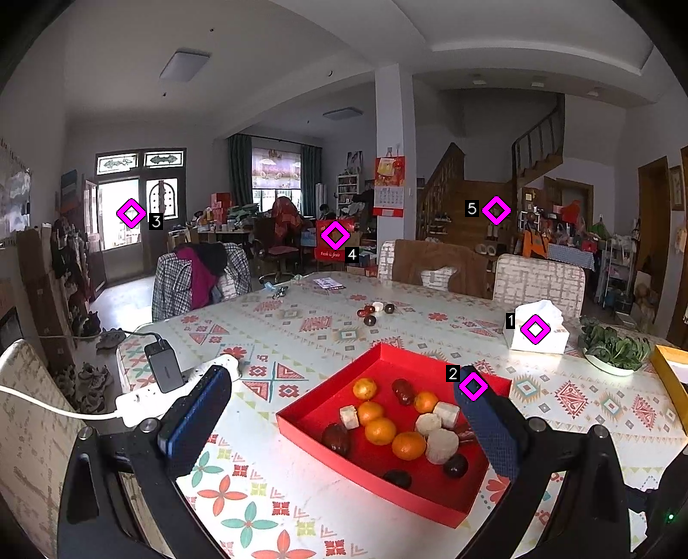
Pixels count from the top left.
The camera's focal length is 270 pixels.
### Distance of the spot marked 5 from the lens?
3.372 meters

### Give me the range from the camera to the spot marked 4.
2.932 meters

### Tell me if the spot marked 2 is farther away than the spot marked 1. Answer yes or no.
no

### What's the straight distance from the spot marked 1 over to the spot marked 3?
5.548 meters

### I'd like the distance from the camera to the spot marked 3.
3.586 meters

